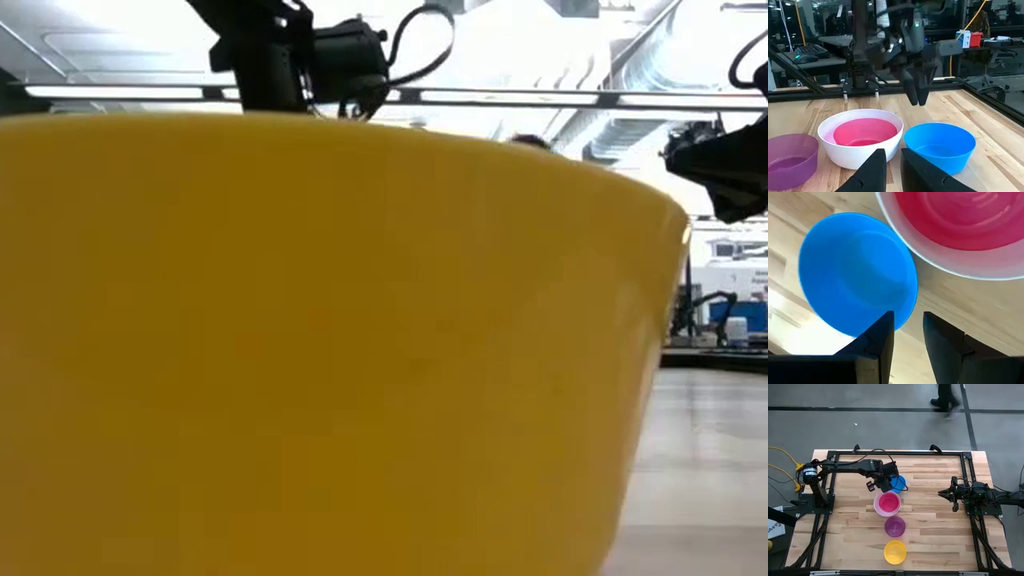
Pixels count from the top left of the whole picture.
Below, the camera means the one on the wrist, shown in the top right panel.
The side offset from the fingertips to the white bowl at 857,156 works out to 1.5 in to the left.
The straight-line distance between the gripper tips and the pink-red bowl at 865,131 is 13.9 in.
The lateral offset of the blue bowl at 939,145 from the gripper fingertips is 4.5 in to the right.
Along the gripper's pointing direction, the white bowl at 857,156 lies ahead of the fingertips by 7.7 in.
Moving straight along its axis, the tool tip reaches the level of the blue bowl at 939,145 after 10.9 in.
